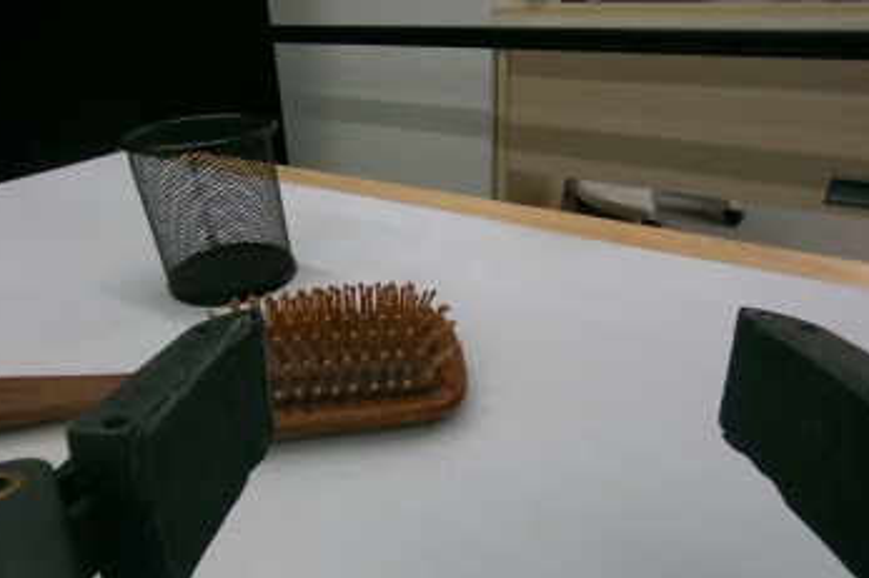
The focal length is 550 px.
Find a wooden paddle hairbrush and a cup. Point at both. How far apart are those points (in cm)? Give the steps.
Wooden paddle hairbrush: pixel (364, 349), depth ~ 23.9 cm
Cup: pixel (201, 156), depth ~ 29.1 cm
Offset across the image ~ 13.8 cm
Depth offset = 29.1 - 23.9 = 5.2 cm
Distance = sqrt(offset across the image**2 + depth offset**2) = sqrt(13.8**2 + 5.2**2) = 14.7 cm
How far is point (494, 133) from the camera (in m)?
1.488
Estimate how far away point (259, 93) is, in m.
1.533
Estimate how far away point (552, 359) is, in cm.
27.8
